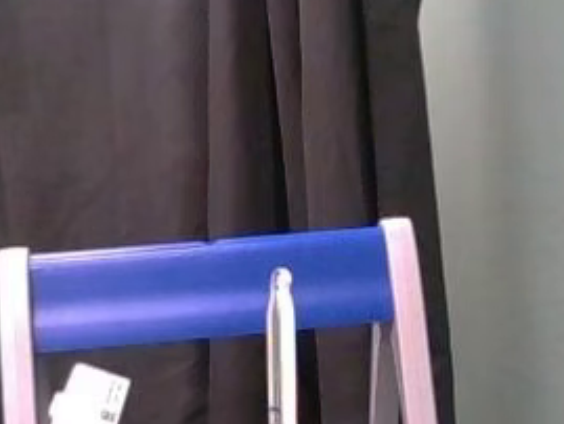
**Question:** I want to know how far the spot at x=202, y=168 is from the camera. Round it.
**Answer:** Roughly 118 cm.

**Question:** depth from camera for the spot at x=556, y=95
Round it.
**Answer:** Approximately 109 cm.

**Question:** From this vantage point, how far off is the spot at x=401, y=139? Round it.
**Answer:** 94 cm, roughly.

